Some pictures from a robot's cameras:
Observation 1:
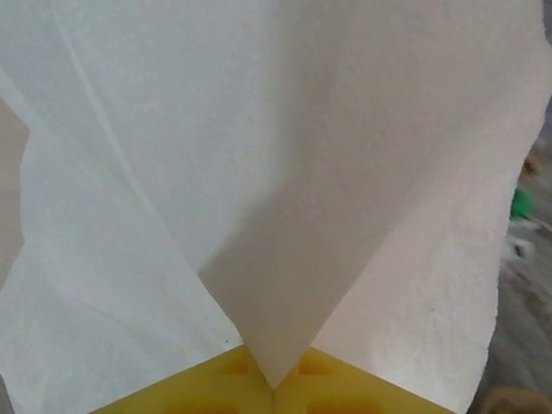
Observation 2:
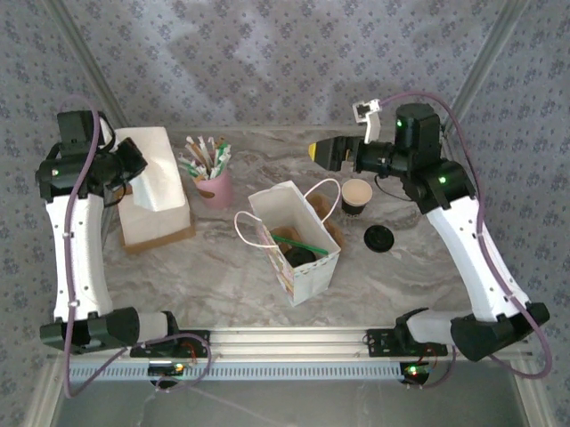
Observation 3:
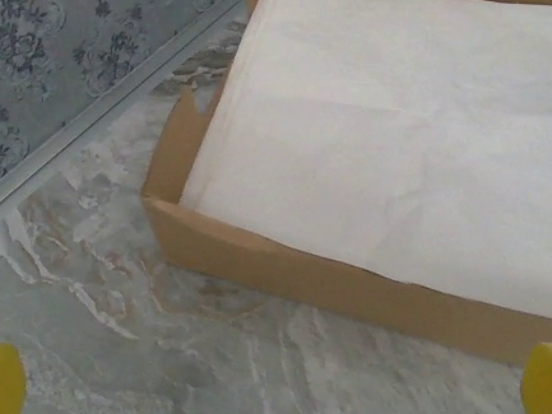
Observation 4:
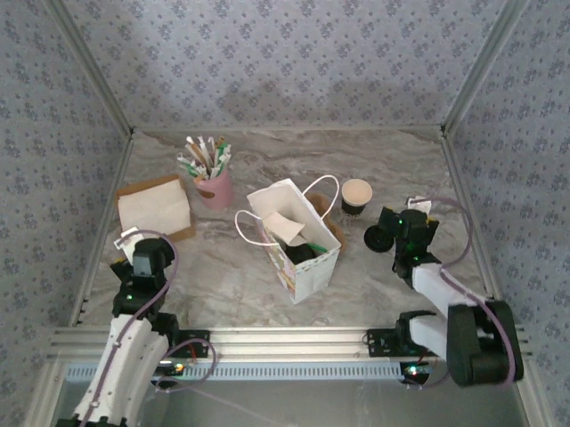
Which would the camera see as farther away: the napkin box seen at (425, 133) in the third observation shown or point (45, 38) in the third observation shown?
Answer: Point (45, 38) in the third observation shown
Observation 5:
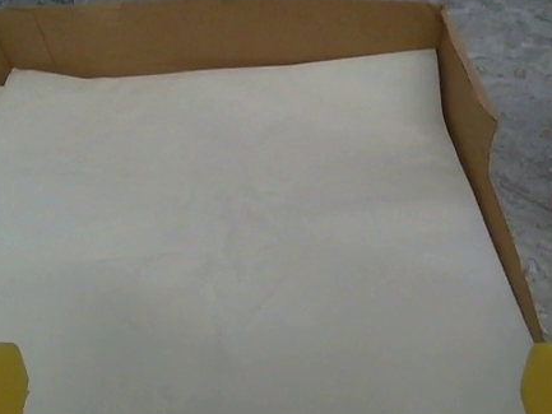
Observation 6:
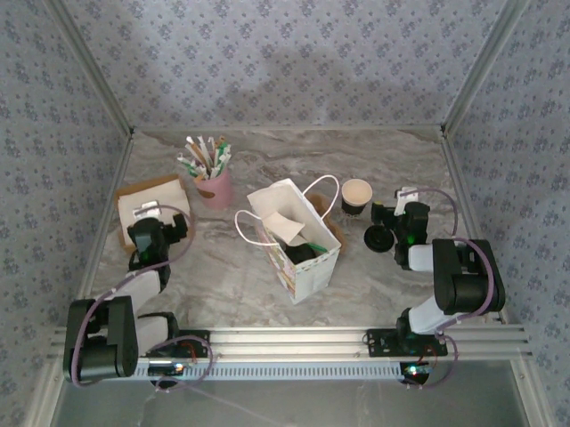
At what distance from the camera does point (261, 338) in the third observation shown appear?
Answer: 21.4 centimeters
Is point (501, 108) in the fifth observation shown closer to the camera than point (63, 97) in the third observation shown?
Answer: Yes
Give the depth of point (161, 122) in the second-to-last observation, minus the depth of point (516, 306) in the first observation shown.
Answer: -36.2 centimeters
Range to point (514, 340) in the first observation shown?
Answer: 57.3 centimeters
